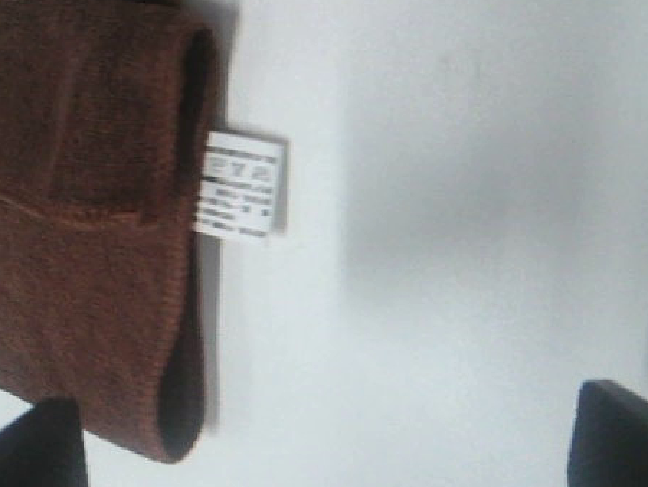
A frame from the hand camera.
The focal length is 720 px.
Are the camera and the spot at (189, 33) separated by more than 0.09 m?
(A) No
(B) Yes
(B)

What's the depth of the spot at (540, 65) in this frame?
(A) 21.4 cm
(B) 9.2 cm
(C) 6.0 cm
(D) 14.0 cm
(D)

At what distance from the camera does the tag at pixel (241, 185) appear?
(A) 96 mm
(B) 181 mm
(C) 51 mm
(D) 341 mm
(B)

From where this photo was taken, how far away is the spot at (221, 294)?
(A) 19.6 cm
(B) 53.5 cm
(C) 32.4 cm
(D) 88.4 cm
(A)

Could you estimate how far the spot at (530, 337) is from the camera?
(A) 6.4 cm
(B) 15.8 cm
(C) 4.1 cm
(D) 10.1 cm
(B)

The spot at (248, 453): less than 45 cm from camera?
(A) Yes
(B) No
(A)

